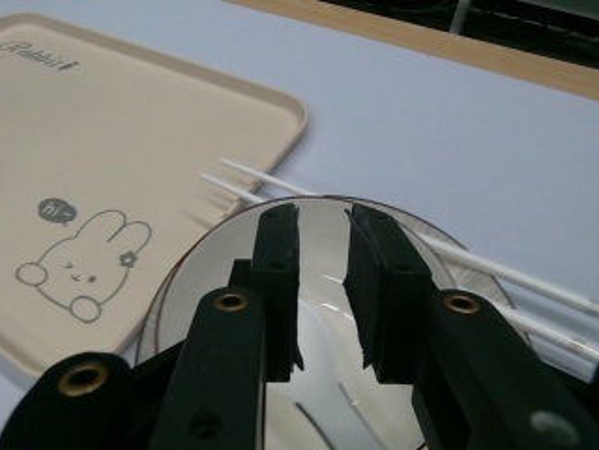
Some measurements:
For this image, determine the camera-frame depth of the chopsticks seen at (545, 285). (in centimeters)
23.9cm
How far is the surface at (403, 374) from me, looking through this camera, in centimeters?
8.2cm
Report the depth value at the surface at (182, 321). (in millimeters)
153mm
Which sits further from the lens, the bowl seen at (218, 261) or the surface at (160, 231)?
the surface at (160, 231)
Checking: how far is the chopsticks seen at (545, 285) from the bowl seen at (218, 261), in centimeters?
19.0cm
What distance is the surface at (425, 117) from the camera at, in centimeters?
34.2cm
